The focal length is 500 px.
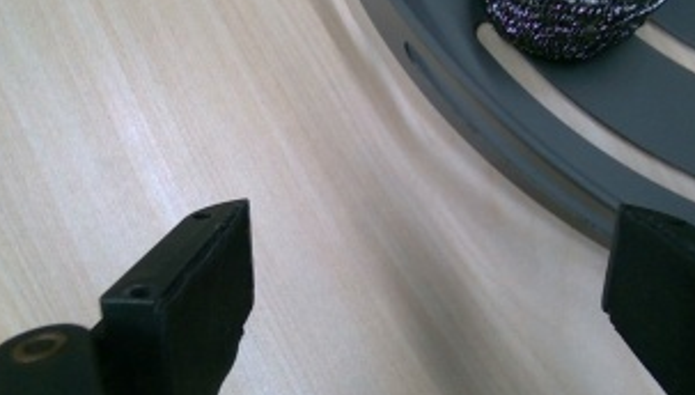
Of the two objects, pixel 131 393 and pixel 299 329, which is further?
pixel 299 329

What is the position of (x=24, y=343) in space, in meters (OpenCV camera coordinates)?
(-0.040, 0.018, 0.065)

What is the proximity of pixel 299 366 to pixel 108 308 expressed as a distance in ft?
0.35

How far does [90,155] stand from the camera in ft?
0.60

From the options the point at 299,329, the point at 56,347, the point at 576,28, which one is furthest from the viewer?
the point at 299,329

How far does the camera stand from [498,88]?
16.8cm

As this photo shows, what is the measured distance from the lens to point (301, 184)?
0.17 metres

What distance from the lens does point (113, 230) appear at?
178mm

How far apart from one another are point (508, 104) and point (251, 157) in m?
0.09

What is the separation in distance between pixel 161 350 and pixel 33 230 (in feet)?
0.47

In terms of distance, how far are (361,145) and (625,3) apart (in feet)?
0.29

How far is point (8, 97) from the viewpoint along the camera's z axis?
0.19m

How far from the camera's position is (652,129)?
0.16m

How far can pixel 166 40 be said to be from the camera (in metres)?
0.18

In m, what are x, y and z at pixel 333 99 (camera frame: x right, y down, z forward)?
(-0.004, -0.034, 0.174)

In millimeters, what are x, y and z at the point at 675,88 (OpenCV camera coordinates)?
(111, -37, 160)

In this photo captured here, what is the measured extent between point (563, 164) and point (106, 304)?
0.14 meters

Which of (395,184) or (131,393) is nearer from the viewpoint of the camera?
(131,393)

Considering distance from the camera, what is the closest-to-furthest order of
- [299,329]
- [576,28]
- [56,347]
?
[56,347] → [576,28] → [299,329]

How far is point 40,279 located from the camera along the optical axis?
0.18m

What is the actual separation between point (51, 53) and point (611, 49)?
0.20 metres

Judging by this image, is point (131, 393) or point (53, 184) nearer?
point (131, 393)

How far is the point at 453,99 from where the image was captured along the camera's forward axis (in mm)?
159
